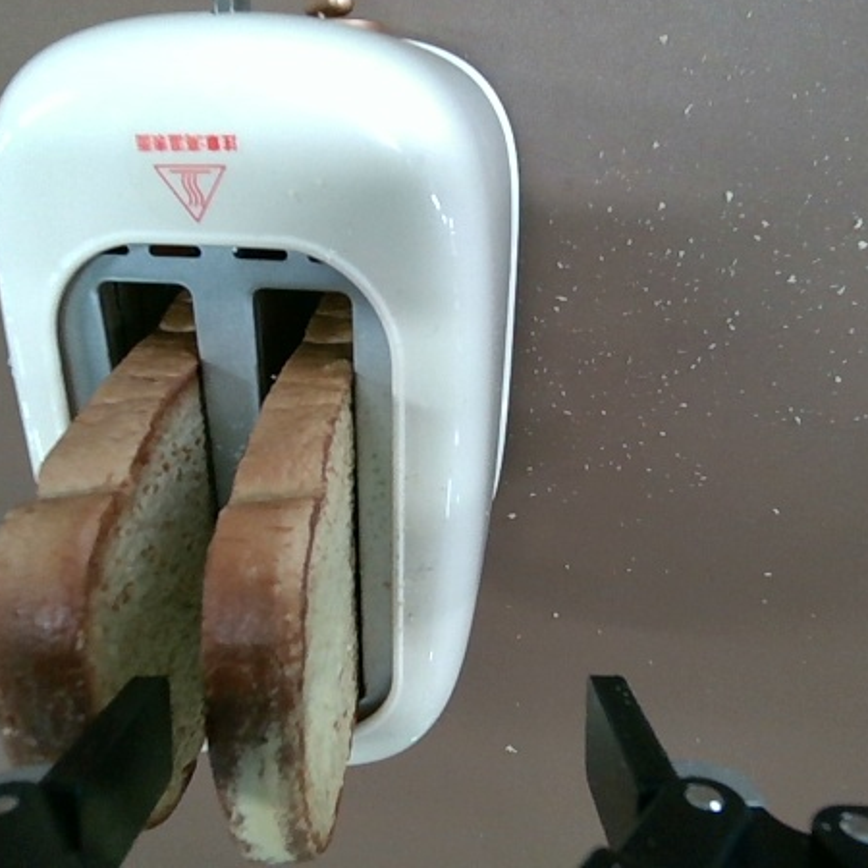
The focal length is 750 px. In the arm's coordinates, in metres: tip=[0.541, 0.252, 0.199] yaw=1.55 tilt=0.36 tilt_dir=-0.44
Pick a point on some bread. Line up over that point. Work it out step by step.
Bread: at (280, 564)
Where the gripper would land: (414, 575)
Error right in the image ≈ -0.014 m
Error up in the image ≈ 0.043 m
Image right, in the arm's axes = (cos(yaw), sin(yaw)) = (cos(1.55), sin(1.55)) = (0.021, 1.000)
Image up, in the arm's axes = (-sin(yaw), cos(yaw)) = (-1.000, 0.021)
Move = error right * image right + error up * image up = -0.014 * (0.021, 1.000) + 0.043 * (-1.000, 0.021) = (-0.043, -0.013) m
New position = tip + move = (0.541, 0.252) + (-0.043, -0.013) = (0.498, 0.239) m
Distance to move = sqrt((-0.043)^2 + (-0.013)^2) = 0.045 m
Already lined up (within 0.02 m)? 0.045 >= 0.02, so no
